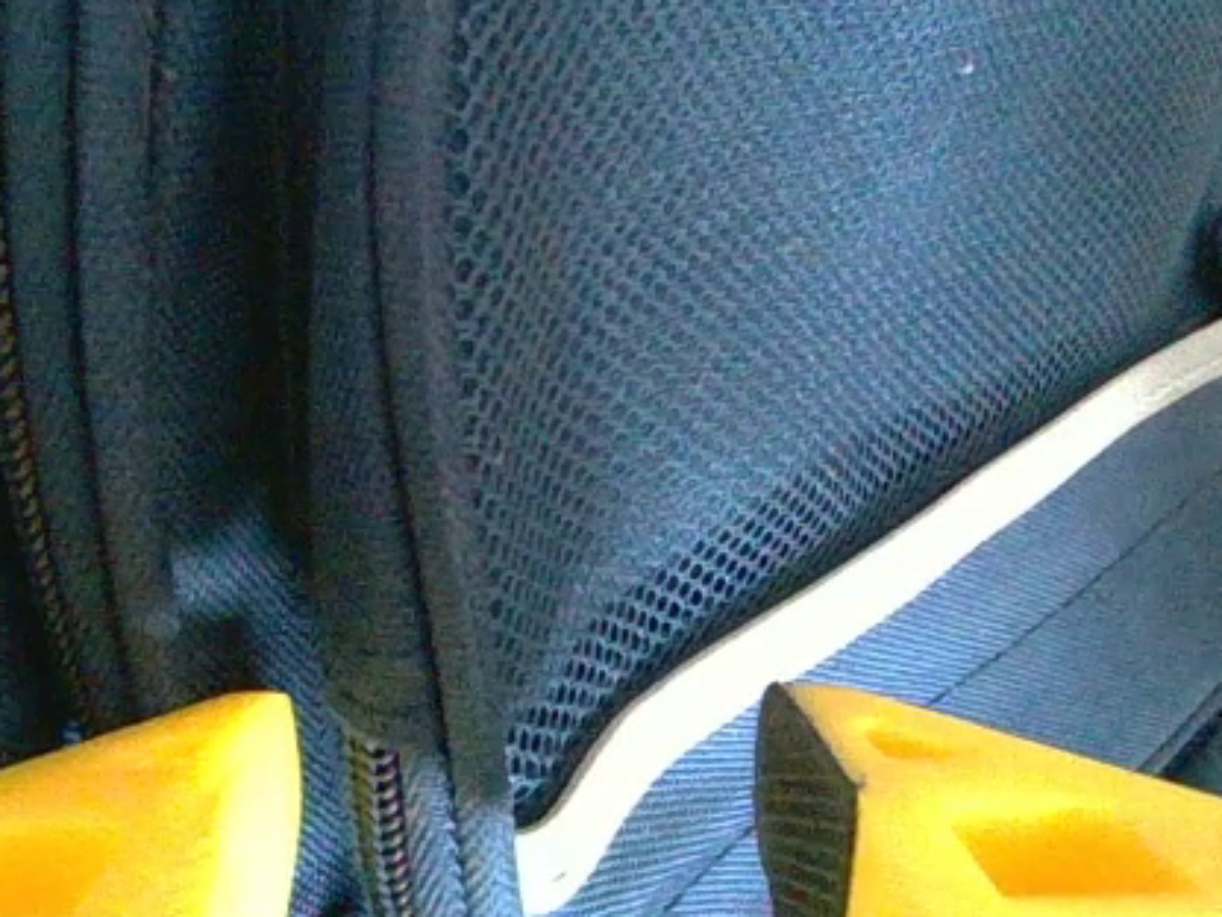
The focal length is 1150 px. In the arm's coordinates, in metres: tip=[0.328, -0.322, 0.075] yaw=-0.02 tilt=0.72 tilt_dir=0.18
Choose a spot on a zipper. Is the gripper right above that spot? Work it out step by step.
Zipper: at (374, 765)
Where the gripper would land: (522, 729)
Error right in the image ~ -0.012 m
Error up in the image ~ 0.000 m
Image right, in the arm's axes = (cos(yaw), sin(yaw)) = (cos(-0.02), sin(-0.02)) = (1.000, -0.020)
Image up, in the arm's axes = (-sin(yaw), cos(yaw)) = (0.020, 1.000)
Move = error right * image right + error up * image up = -0.012 * (1.000, -0.020) + 0.000 * (0.020, 1.000) = (-0.012, 0.000) m
New position = tip + move = (0.328, -0.322) + (-0.012, 0.000) = (0.316, -0.322) m
Distance to move = sqrt((-0.012)**2 + 0.000**2) = 0.012 m
Lined up (within 0.02 m)? 0.012 < 0.02, so yes
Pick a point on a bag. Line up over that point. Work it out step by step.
Bag: at (682, 157)
Where the gripper would land: (522, 729)
Error right in the image ~ 0.022 m
Error up in the image ~ 0.044 m
Image right, in the arm's axes = (cos(yaw), sin(yaw)) = (cos(-0.02), sin(-0.02)) = (1.000, -0.020)
Image up, in the arm's axes = (-sin(yaw), cos(yaw)) = (0.020, 1.000)
Move = error right * image right + error up * image up = 0.022 * (1.000, -0.020) + 0.044 * (0.020, 1.000) = (0.023, 0.044) m
New position = tip + move = (0.328, -0.322) + (0.023, 0.044) = (0.351, -0.278) m
Distance to move = sqrt(0.023**2 + 0.044**2) = 0.050 m
Lined up already (within 0.02 m)? 0.050 >= 0.02, so no
